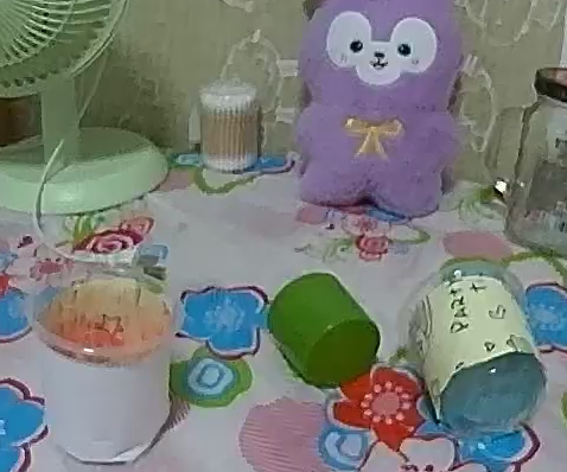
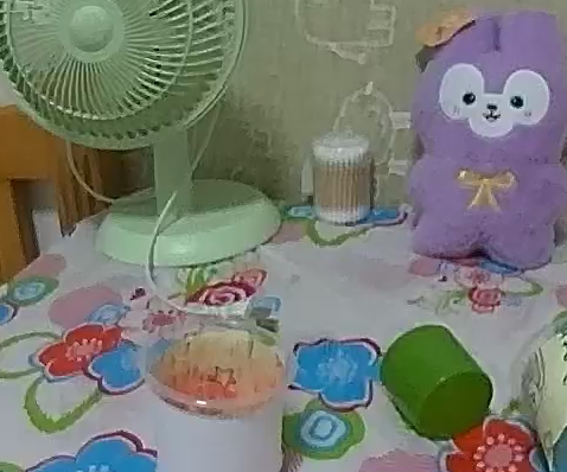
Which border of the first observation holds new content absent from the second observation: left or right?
Right
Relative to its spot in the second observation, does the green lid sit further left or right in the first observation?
Left
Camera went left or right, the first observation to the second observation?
Left
